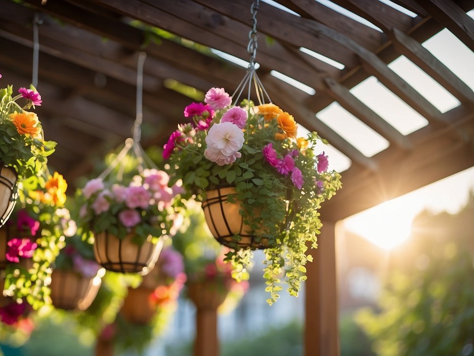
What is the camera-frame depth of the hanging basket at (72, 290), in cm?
314.1
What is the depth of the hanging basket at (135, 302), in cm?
418.0
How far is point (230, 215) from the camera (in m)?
2.029
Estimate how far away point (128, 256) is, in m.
2.580
